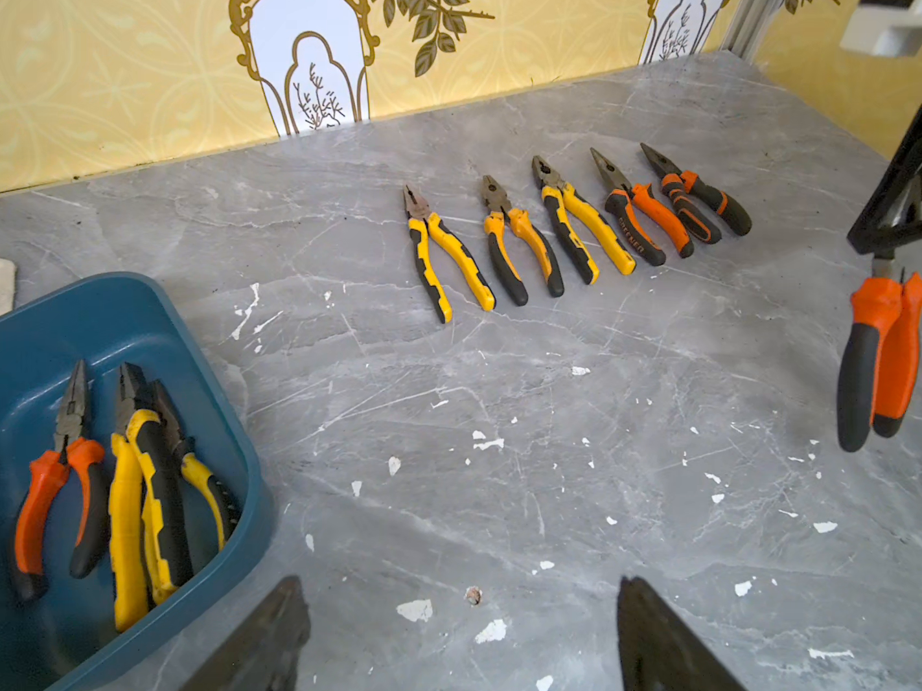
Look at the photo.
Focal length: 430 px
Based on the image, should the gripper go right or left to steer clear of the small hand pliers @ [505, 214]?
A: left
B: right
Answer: A: left
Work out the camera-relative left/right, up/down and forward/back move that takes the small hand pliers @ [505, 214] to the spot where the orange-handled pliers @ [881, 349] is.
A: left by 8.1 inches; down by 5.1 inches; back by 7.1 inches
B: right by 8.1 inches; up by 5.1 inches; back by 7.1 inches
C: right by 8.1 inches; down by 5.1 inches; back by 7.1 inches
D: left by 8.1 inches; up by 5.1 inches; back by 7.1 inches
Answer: C: right by 8.1 inches; down by 5.1 inches; back by 7.1 inches
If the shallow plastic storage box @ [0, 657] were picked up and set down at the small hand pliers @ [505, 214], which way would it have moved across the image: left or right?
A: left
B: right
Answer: B: right
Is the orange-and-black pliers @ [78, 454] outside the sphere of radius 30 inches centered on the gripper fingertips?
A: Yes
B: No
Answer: B: No
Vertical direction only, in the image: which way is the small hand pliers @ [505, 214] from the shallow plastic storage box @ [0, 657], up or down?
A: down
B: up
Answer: B: up
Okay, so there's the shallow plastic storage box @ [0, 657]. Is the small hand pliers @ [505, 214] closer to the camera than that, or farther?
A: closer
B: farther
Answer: B: farther
